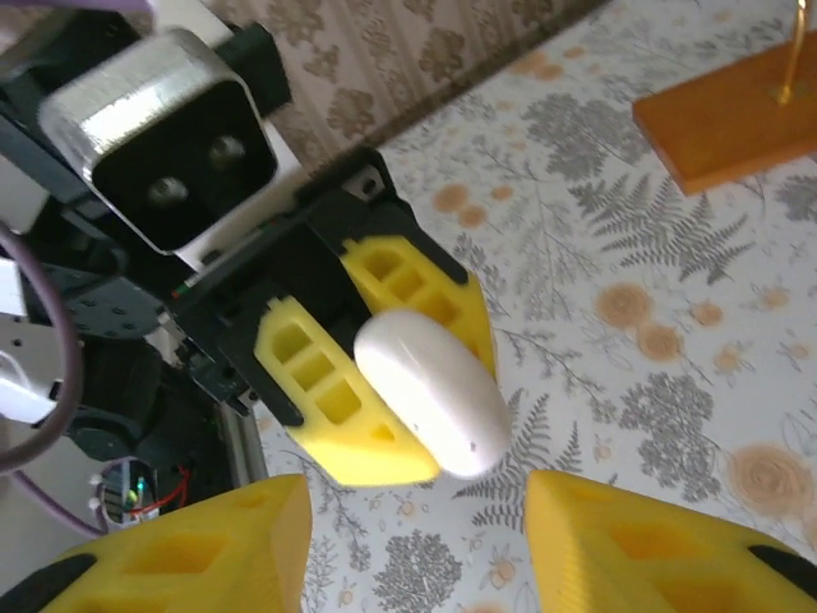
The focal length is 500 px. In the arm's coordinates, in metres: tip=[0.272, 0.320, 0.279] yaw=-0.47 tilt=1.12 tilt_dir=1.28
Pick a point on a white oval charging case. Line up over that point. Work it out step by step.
White oval charging case: at (428, 390)
Where the gripper would land: below the image
Offset right in the image ≈ -0.001 m
Offset up in the image ≈ 0.028 m
Image right, in the arm's axes = (cos(yaw), sin(yaw)) = (cos(-0.47), sin(-0.47)) = (0.892, -0.453)
Image up, in the arm's axes = (-sin(yaw), cos(yaw)) = (0.453, 0.892)
Move = offset right × image right + offset up × image up = -0.001 × (0.892, -0.453) + 0.028 × (0.453, 0.892) = (0.012, 0.025) m
Target = tip + move = (0.272, 0.320) + (0.012, 0.025) = (0.284, 0.345) m
Length of the move = √(0.012² + 0.025²) = 0.028 m
Lined up already (within 0.02 m)? 0.028 ≥ 0.02, so no
